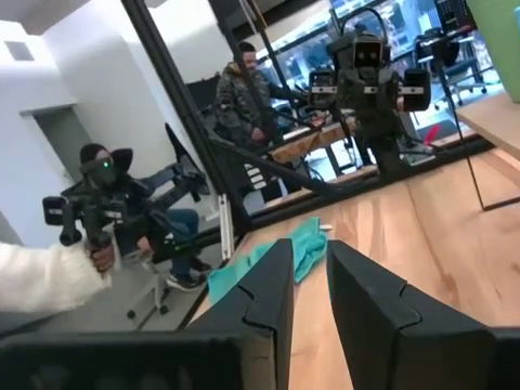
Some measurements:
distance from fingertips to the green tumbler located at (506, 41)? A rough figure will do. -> About 34 cm.
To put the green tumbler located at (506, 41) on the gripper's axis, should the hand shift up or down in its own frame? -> Up.
